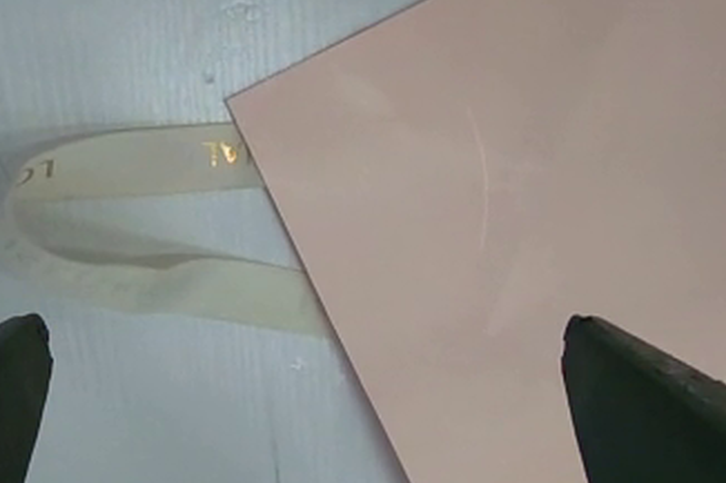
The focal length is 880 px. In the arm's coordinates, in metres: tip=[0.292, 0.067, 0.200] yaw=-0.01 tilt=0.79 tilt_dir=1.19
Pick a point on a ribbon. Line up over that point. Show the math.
Ribbon: pixel (119, 272)
Spot straight below the gripper: (133, 207)
Error right in the image ≈ -0.007 m
Error up in the image ≈ -0.022 m
Image right, in the arm's axes = (cos(yaw), sin(yaw)) = (cos(-0.01), sin(-0.01)) = (1.000, -0.010)
Image up, in the arm's axes = (-sin(yaw), cos(yaw)) = (0.010, 1.000)
Move = error right × image right + error up × image up = -0.007 × (1.000, -0.010) + (-0.022) × (0.010, 1.000) = (-0.007, -0.022) m
Goal = tip + move = (0.292, 0.067) + (-0.007, -0.022) = (0.285, 0.045) m
Length of the move = √((-0.007)² + (-0.022)²) = 0.023 m
Already lined up (within 0.02 m)? 0.023 ≥ 0.02, so no
